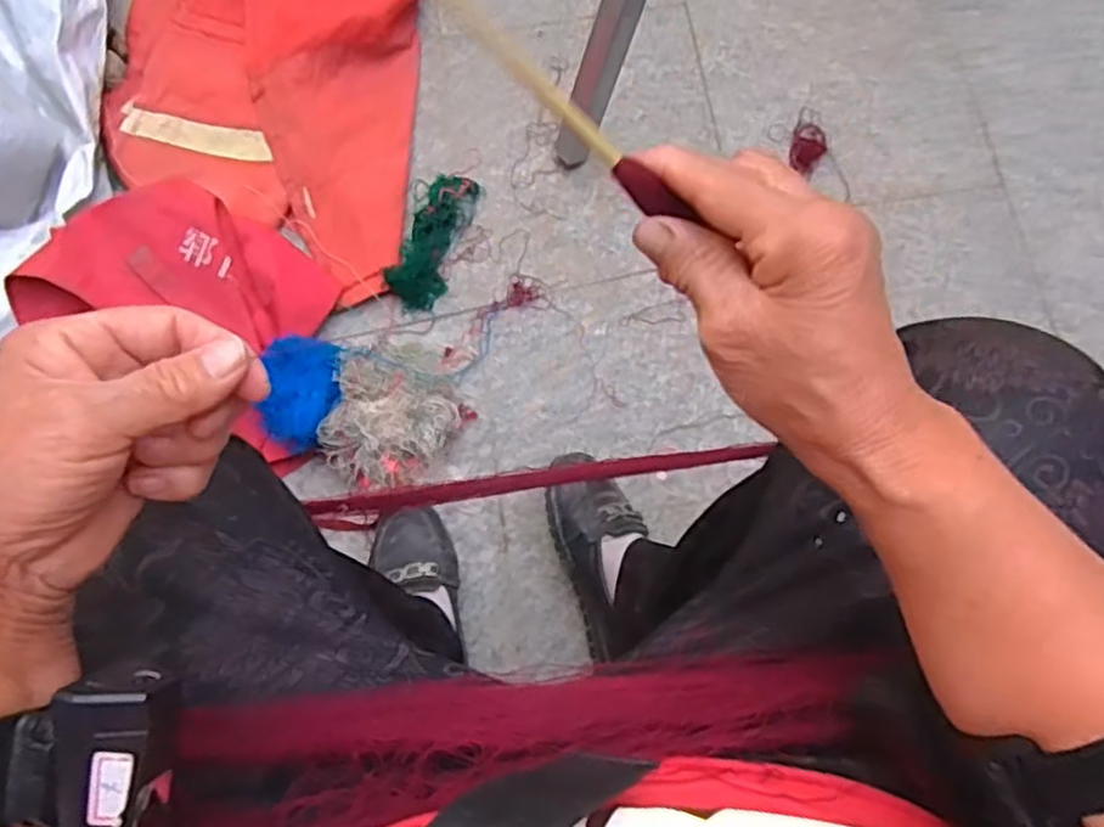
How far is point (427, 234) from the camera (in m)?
0.87
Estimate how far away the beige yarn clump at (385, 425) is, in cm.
79.1
